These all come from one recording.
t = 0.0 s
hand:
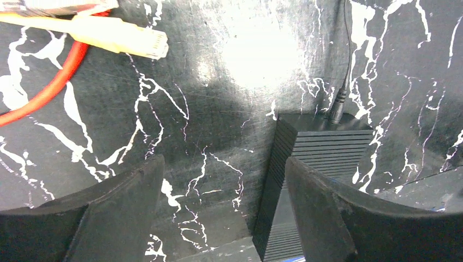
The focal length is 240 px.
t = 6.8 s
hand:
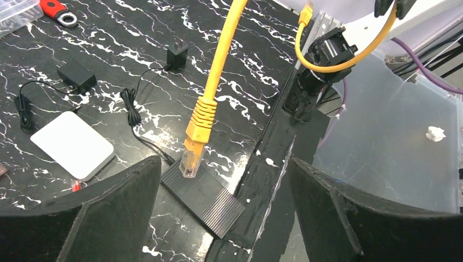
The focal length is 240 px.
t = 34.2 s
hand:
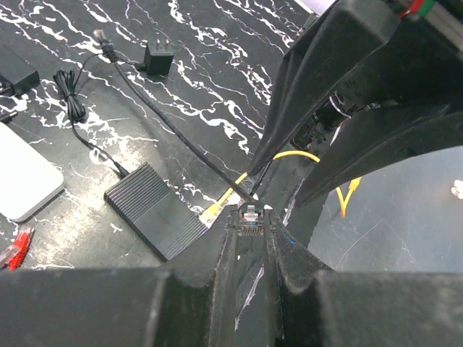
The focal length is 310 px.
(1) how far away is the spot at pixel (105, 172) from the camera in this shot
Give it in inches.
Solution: 16.6
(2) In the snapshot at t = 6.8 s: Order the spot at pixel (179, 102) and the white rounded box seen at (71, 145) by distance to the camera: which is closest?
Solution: white rounded box seen at (71, 145)
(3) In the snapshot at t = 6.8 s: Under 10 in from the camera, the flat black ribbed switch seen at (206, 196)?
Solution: No.
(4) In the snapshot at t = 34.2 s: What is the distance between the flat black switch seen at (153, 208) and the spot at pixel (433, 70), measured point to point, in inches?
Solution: 13.6
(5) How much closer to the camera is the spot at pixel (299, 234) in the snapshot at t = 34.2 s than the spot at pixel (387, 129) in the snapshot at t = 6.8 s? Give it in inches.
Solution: 4.0
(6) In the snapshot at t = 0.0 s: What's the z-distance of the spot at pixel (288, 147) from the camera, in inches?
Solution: 6.6
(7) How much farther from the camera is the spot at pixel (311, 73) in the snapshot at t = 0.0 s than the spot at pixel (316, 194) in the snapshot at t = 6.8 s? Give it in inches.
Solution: 2.6
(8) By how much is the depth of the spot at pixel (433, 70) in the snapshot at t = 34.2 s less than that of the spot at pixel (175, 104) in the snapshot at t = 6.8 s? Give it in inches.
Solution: 13.5
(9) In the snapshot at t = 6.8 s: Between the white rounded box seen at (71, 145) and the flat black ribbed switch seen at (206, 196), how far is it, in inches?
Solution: 8.9
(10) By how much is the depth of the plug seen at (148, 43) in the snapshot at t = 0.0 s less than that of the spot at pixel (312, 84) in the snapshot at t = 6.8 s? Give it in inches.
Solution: 16.3
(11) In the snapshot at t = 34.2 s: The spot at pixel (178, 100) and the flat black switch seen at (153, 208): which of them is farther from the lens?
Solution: spot at pixel (178, 100)
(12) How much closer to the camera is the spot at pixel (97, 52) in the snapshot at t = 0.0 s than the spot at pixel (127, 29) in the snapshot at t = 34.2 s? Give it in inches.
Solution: 14.6
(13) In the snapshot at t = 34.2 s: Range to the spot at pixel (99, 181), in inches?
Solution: 16.3
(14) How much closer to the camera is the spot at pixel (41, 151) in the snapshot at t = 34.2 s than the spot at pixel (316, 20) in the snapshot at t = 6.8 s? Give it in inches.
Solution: 11.4
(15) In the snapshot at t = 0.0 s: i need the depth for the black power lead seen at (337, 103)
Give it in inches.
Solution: 6.6
